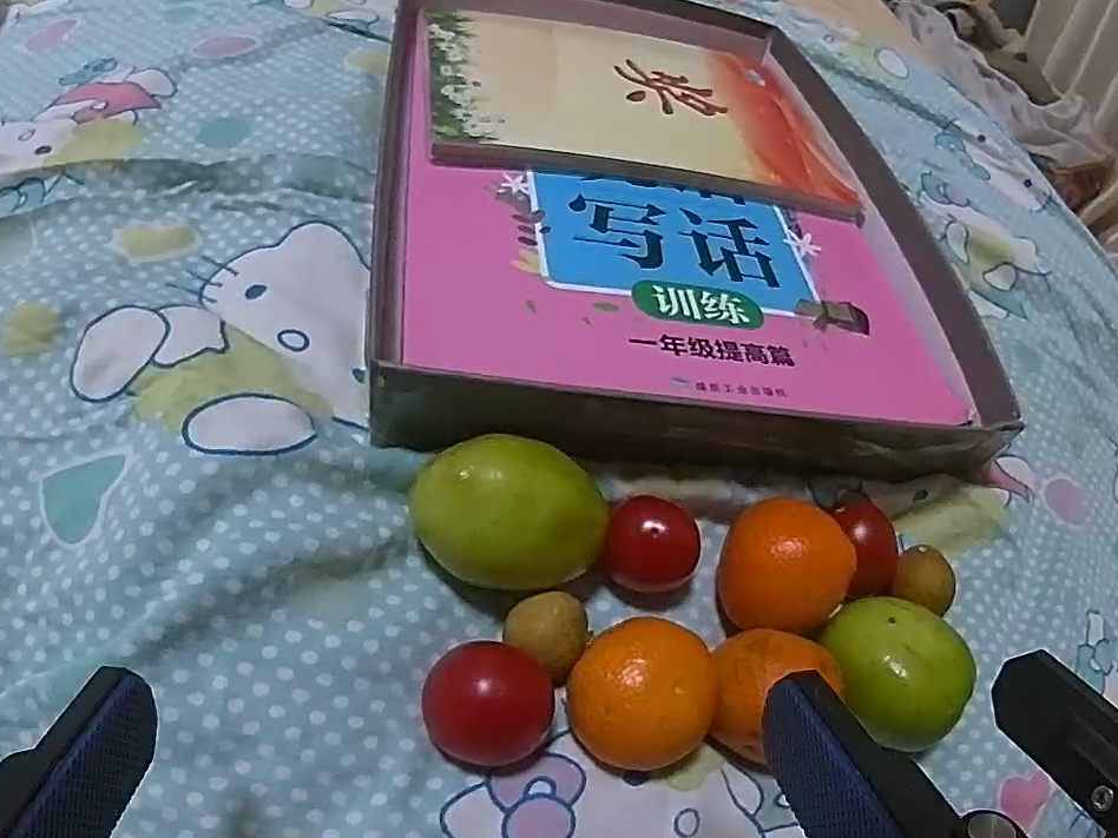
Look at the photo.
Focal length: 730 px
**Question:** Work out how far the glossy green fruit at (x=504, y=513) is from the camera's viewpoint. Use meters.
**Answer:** It's 0.172 m away.

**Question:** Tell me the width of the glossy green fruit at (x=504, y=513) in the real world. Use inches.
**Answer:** Maybe 2.0 in.

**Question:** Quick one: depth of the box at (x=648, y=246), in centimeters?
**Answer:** The camera is 25.8 cm from the box at (x=648, y=246).

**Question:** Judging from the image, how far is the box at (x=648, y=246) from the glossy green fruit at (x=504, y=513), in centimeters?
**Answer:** About 14.0 cm apart.

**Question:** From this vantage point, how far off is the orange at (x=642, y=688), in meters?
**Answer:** It's roughly 0.160 m from the lens.

